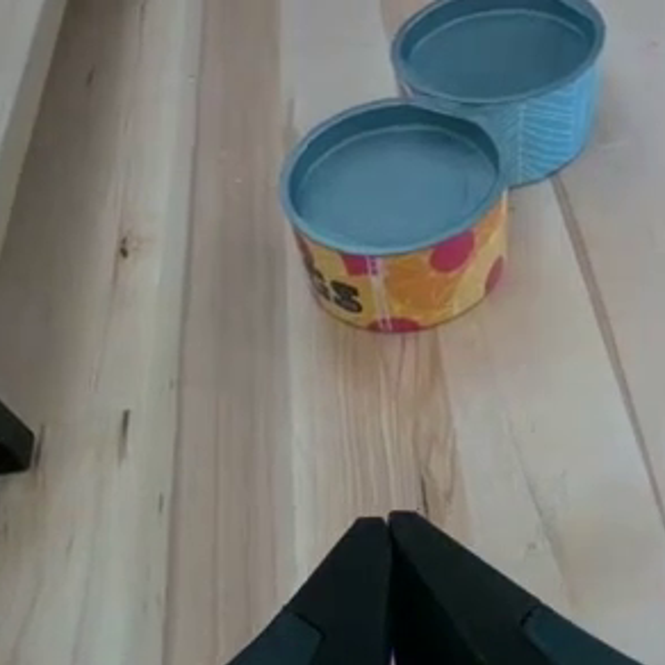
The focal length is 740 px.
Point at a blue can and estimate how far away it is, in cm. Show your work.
Location: (497, 58)
Opposite edges: (408, 93), (597, 93)
Size in pixels = 597 - 408 = 189 px
Physical size ~ 5.8 cm
Depth = focal length * physical size / size in pixels = 740 * 5.8 / 189 = 22.7 cm
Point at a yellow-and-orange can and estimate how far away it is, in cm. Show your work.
Location: (395, 206)
Opposite edges: (298, 249), (506, 180)
Size in pixels = sqrt((506 - 298)**2 + (249 - 180)**2) = 219 px
Physical size ~ 5.9 cm
Depth = focal length * physical size / size in pixels = 740 * 5.9 / 219 = 19.9 cm
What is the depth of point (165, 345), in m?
0.23
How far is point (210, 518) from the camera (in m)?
0.20
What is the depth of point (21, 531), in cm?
20.6
